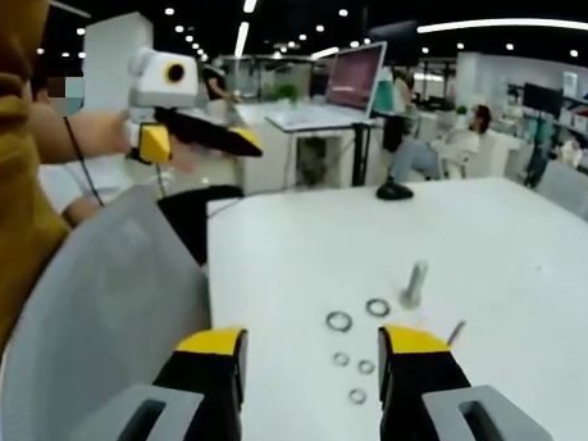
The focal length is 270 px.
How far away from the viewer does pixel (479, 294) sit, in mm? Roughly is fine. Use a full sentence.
In camera coordinates, pixel (479, 294) has a depth of 344mm.
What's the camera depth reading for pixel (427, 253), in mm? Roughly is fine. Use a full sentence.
The range from the camera to pixel (427, 253) is 450mm.
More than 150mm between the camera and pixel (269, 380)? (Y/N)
Y
